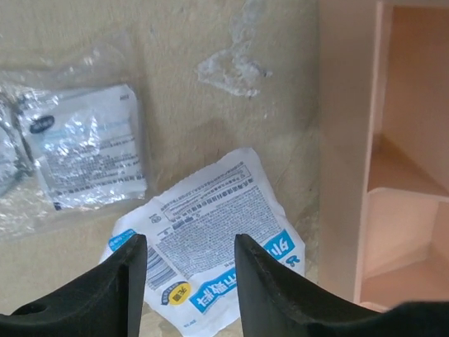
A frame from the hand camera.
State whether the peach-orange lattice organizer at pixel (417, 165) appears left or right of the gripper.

right

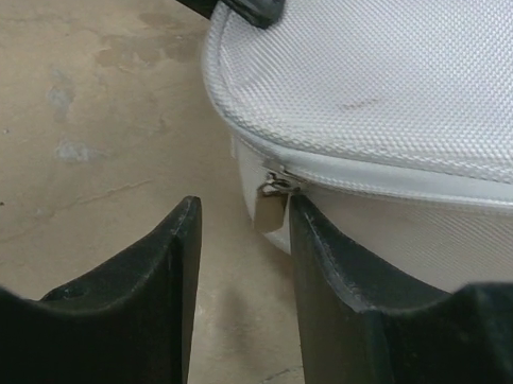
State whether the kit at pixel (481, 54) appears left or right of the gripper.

right

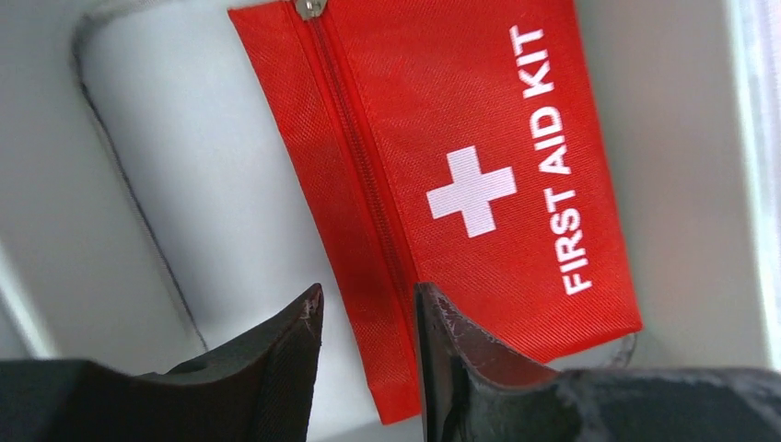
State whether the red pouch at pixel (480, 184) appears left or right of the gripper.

right

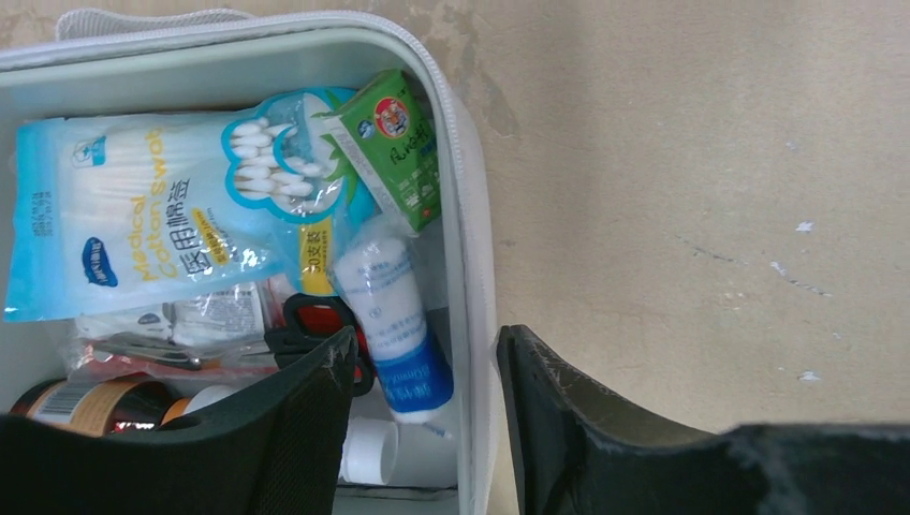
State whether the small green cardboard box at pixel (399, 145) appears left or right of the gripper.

left

